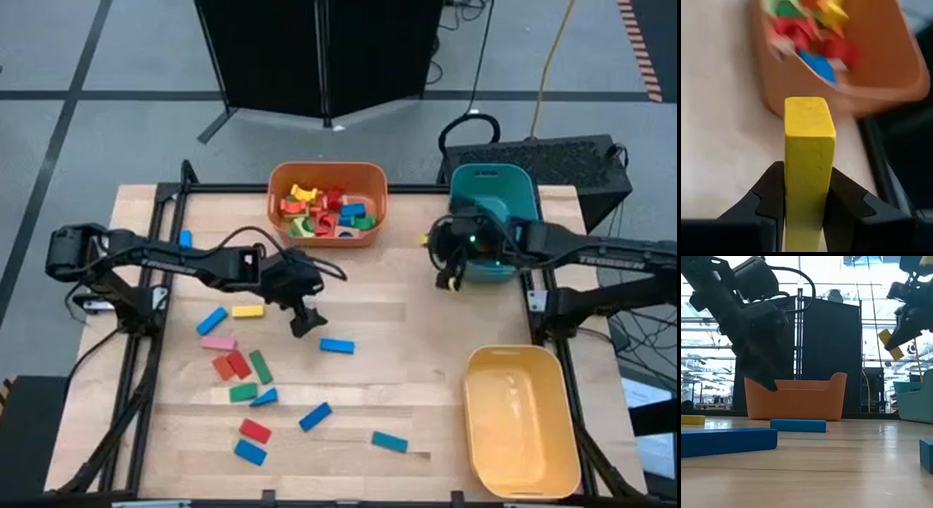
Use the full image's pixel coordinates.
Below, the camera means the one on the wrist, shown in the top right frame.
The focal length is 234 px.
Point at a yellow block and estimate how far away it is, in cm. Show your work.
Location: (809, 165)
Opposite edges: (784, 177), (830, 177)
Size in the image = 830 - 784 = 46 px
True size ≈ 1.5 cm
Distance from the camera = focal length · true size / size in the image = 234 · 1.5 / 46 = 7.6 cm
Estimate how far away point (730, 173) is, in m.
0.265
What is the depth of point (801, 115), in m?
0.078
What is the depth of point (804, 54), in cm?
33.1
